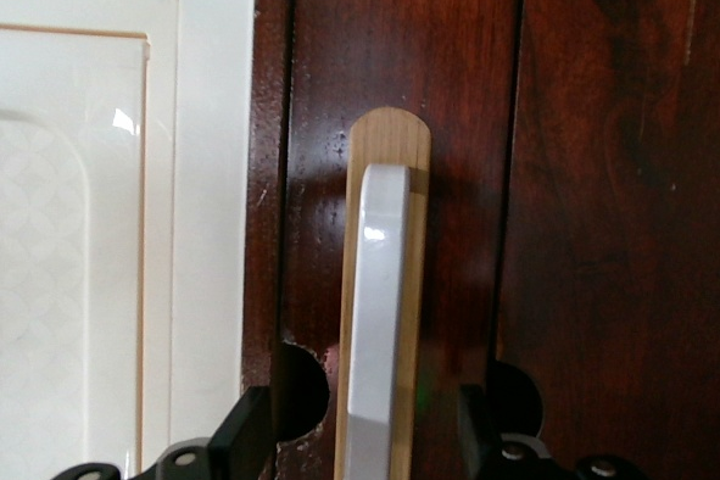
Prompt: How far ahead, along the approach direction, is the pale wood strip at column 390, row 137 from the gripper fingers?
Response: 15 mm

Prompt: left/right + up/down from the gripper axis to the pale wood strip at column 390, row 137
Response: right 11 mm and up 83 mm

